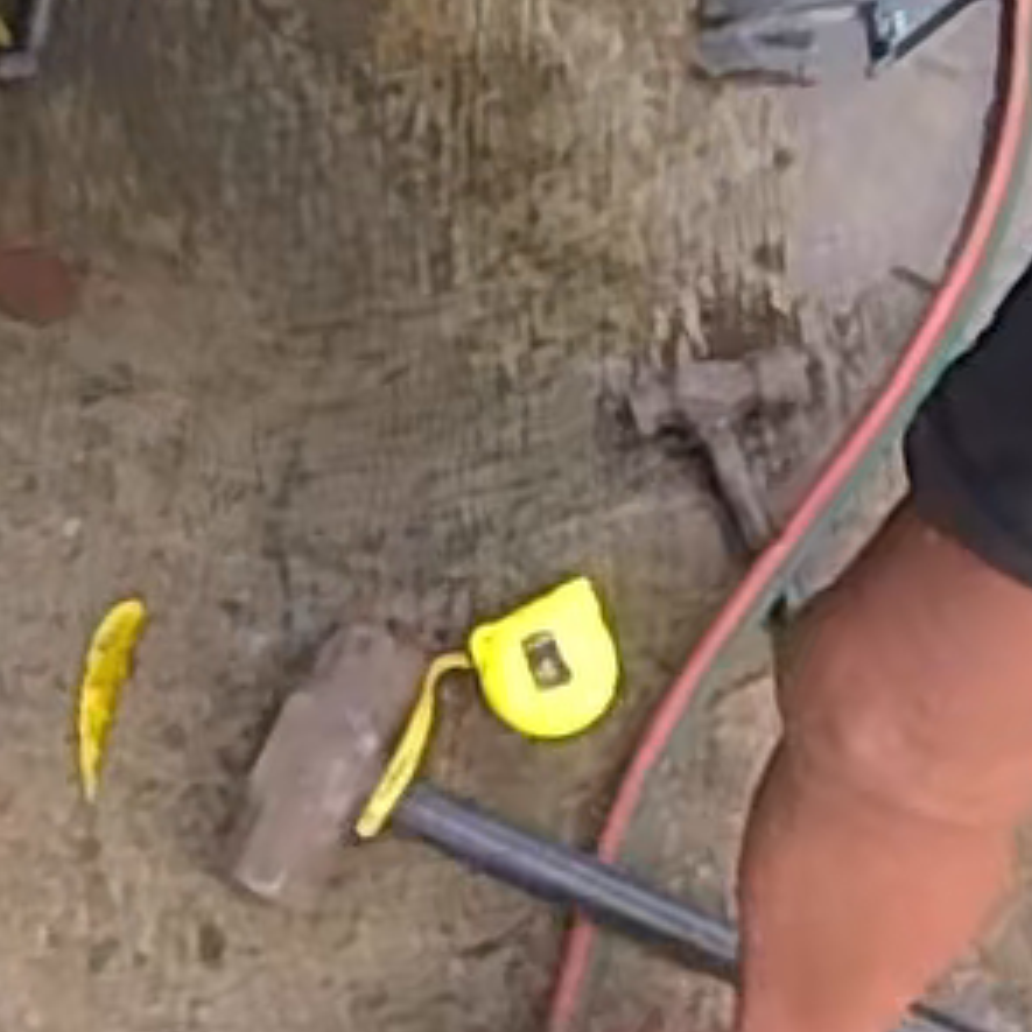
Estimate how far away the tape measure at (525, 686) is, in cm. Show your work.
Endpoints: (357, 813), (621, 683)
True span ≈ 16.9 cm
Apparent span = sqrt((621 - 357)^2 + (813 - 683)^2) = 294 px
Focal length ≈ 2140 px
Depth = focal length * true span / apparent span = 2140 * 16.9 / 294 = 123.0 cm
